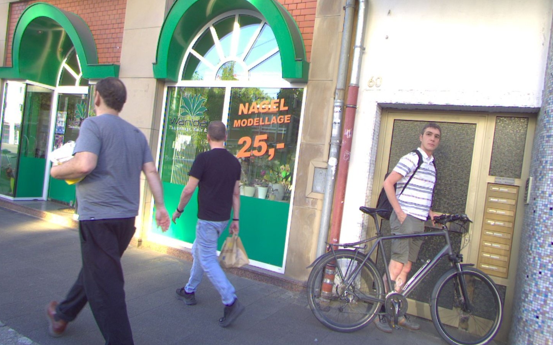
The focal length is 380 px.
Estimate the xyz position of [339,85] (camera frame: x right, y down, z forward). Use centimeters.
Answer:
(71, -94, 427)

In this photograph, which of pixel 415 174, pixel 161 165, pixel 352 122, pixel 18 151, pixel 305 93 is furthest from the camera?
pixel 18 151

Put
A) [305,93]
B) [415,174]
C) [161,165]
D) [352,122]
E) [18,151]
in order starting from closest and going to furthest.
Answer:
1. [161,165]
2. [415,174]
3. [352,122]
4. [305,93]
5. [18,151]

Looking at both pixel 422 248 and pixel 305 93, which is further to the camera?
pixel 305 93

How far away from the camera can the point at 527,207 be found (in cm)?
366

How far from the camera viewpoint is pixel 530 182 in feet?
11.9

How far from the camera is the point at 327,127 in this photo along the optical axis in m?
4.36

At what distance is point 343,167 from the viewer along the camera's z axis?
4.18 meters

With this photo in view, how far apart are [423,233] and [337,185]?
105 cm

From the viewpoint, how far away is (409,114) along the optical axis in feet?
14.1

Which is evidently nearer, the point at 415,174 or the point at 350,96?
the point at 415,174

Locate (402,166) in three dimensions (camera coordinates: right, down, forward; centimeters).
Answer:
(123, -5, 369)

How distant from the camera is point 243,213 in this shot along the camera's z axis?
3.70 meters

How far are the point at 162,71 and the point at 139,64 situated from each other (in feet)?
1.98

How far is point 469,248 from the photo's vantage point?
12.8 feet

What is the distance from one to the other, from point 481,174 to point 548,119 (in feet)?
2.83

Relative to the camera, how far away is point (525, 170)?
3.76 m

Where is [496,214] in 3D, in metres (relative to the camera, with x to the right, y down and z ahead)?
(2.24, 0.41, 3.87)

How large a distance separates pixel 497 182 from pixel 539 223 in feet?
2.34

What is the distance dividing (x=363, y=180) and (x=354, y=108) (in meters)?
0.77

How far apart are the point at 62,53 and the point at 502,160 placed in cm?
780

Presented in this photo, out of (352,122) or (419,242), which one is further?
(352,122)

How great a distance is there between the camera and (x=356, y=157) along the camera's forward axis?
14.1 feet
